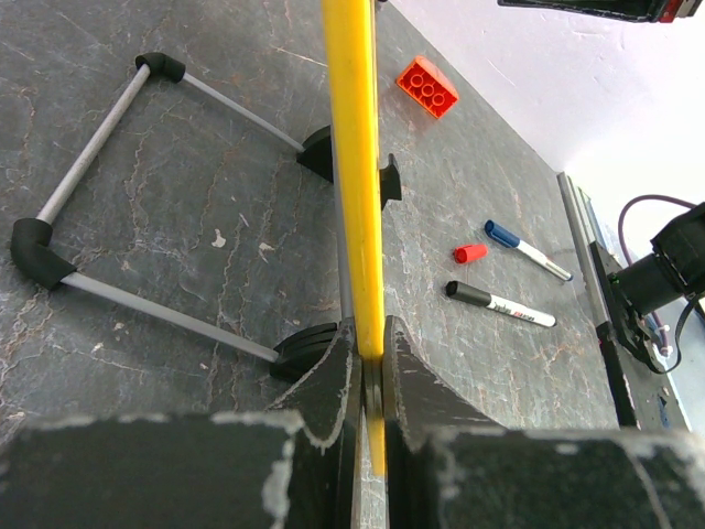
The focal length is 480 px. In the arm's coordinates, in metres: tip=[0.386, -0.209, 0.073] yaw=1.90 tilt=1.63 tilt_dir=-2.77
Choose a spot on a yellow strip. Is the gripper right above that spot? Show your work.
Yellow strip: at (365, 201)
Going straight down, the gripper lands at: (272, 408)
Offset right in the image ≈ -0.045 m, after correcting for the viewing angle (in raw pixels, the point is right of the landing spot)
Offset up in the image ≈ -0.031 m, after correcting for the viewing angle (in raw pixels, the point is above the landing spot)
Image right, in the arm's axes = (cos(yaw), sin(yaw)) = (cos(1.90), sin(1.90)) = (-0.323, 0.946)
Image up, in the arm's axes = (-sin(yaw), cos(yaw)) = (-0.946, -0.323)
Move = offset right * image right + offset up * image up = -0.045 * (-0.323, 0.946) + (-0.031) * (-0.946, -0.323) = (0.044, -0.033) m
New position = tip + move = (0.386, -0.209) + (0.044, -0.033) = (0.430, -0.242) m
Distance to move = sqrt(0.044^2 + (-0.033)^2) = 0.055 m
Lined up (within 0.02 m)? 0.055 >= 0.02, so no
